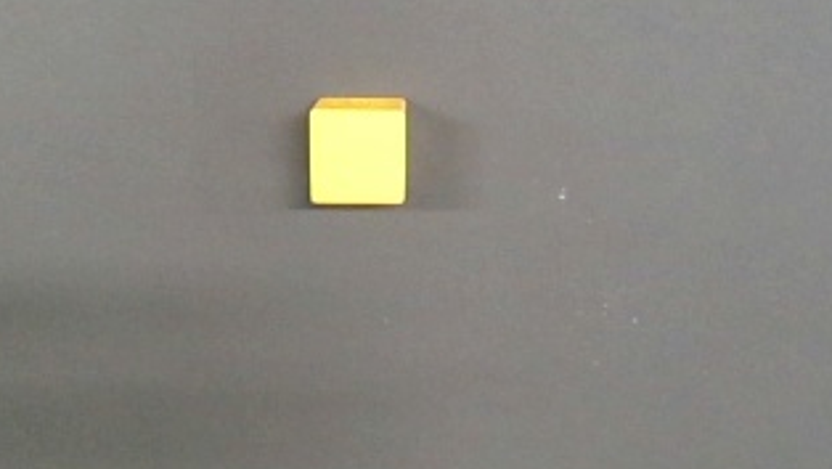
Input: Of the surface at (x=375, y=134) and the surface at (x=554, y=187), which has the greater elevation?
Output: surface at (x=375, y=134)
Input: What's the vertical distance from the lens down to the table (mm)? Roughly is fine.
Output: 577
